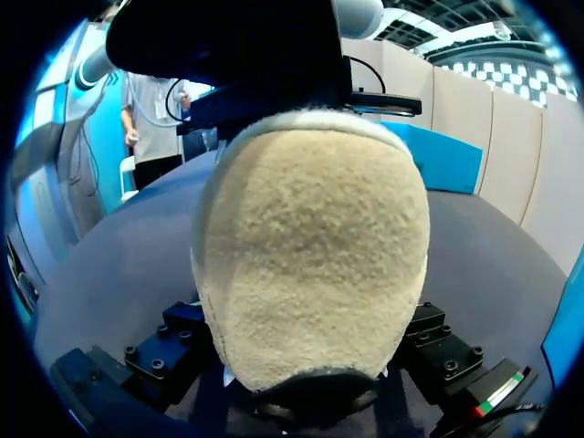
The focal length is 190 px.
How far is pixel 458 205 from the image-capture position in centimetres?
31.8

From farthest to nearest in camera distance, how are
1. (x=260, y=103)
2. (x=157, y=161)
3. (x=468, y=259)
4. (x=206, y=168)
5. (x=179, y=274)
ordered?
(x=157, y=161) > (x=206, y=168) > (x=468, y=259) > (x=179, y=274) > (x=260, y=103)

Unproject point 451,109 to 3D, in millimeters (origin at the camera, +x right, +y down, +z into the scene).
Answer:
(1689, -1321, 1424)

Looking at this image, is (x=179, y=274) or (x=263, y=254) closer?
(x=263, y=254)

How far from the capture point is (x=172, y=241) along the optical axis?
19.4 cm

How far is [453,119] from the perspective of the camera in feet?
4.809

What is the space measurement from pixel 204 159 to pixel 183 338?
0.753 m

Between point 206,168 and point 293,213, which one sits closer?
point 293,213

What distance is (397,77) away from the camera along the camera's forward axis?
1.302 metres

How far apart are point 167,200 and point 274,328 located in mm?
373

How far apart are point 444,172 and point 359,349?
0.486 m

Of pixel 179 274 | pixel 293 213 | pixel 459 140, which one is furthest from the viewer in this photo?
pixel 459 140

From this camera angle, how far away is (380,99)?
7.0 centimetres

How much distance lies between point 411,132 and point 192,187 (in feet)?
1.577

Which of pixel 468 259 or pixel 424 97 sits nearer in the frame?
pixel 468 259

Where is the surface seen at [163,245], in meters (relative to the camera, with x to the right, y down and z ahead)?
(-0.169, 0.026, 0.185)

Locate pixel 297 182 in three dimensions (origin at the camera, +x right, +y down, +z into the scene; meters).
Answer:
(-0.002, -0.010, 0.044)

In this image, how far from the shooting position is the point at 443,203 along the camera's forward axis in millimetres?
319

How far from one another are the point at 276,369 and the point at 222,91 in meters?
0.116

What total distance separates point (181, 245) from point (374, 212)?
216mm

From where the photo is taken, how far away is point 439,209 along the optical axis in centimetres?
29.3

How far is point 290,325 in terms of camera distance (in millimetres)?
46

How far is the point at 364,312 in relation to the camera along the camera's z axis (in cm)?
4.7
